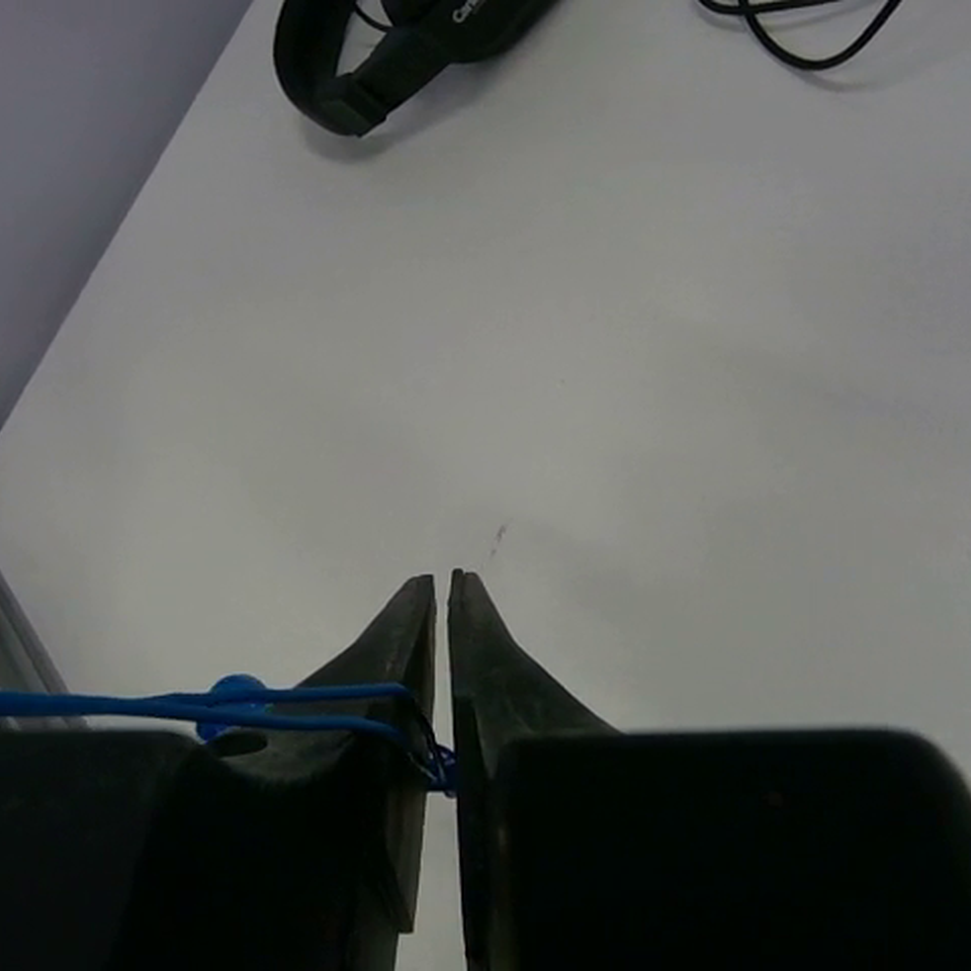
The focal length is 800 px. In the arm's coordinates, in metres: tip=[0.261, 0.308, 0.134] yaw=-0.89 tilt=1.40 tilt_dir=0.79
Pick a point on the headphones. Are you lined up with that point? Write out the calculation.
Headphones: pixel (433, 35)
Where the gripper would land, going straight down: (668, 706)
Offset right in the picture: about -0.046 m
Offset up in the picture: about 0.285 m
Picture right, in the arm's axes = (cos(yaw), sin(yaw)) = (cos(-0.89), sin(-0.89)) = (0.629, -0.777)
Picture up, in the arm's axes = (-sin(yaw), cos(yaw)) = (0.777, 0.629)
Move = offset right * picture right + offset up * picture up = -0.046 * (0.629, -0.777) + 0.285 * (0.777, 0.629) = (0.193, 0.215) m
Goal = tip + move = (0.261, 0.308) + (0.193, 0.215) = (0.454, 0.523) m
Length of the move = sqrt(0.193^2 + 0.215^2) = 0.289 m
Lined up (within 0.02 m)? 0.289 >= 0.02, so no
